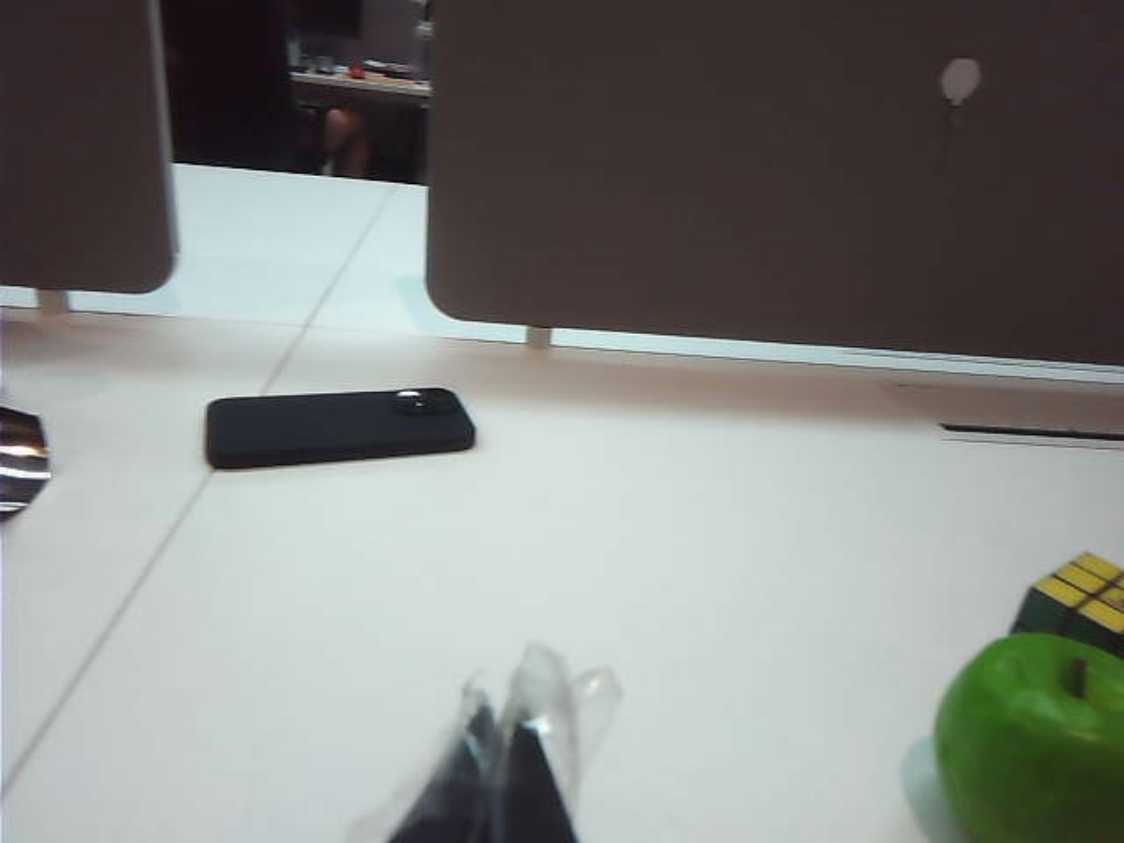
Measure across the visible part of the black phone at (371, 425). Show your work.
Actual size ≈ 16.1 cm
Endpoints: (207, 434), (471, 421)
Size in the image = √((471 − 207)² + (434 − 421)²) = 264 px
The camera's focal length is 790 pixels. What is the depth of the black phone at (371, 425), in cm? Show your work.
Distance = focal length × actual size / size in the image = 790 × 16.1 / 264 = 48.2 cm
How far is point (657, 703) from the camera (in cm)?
33.5
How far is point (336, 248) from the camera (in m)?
0.93
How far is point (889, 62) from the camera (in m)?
0.62
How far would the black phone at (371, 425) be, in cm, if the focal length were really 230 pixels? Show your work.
Distance = focal length × actual size / size in the image = 230 × 16.1 / 264 = 14.0 cm
